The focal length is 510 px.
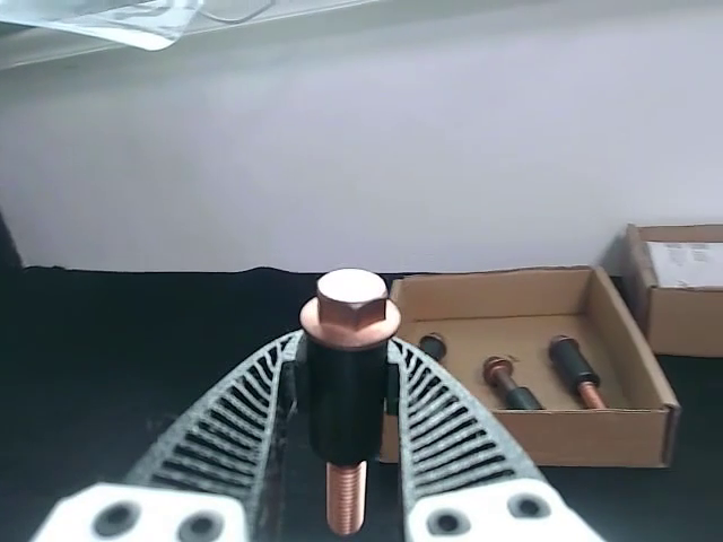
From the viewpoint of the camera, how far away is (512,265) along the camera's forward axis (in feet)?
1.53

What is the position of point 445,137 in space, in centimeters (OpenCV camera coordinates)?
(7.5, -10.8, 43.8)

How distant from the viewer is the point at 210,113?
1.646ft

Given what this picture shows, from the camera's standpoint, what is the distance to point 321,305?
0.390 ft

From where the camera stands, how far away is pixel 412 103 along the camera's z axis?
43.5 centimetres

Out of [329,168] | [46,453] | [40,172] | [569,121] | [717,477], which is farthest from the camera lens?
[40,172]

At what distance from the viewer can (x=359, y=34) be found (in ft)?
1.39

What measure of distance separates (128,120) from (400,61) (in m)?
0.30

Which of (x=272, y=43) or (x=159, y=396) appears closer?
(x=159, y=396)

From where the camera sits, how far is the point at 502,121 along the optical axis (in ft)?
1.37

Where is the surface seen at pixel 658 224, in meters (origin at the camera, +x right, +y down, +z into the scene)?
(0.240, -0.032, 0.412)

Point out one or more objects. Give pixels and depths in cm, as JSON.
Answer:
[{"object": "black sleeve", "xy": [341, 401], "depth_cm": 12.3}, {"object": "copper bolt", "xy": [348, 311], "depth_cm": 11.5}, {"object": "plain white wall", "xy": [451, 147], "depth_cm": 44.0}]

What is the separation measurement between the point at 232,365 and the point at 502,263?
0.25 meters

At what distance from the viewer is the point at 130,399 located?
15.23 inches

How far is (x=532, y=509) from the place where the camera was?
78 mm

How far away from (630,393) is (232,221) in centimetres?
40.5

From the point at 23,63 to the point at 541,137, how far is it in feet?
1.68

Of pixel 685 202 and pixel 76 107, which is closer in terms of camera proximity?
pixel 685 202
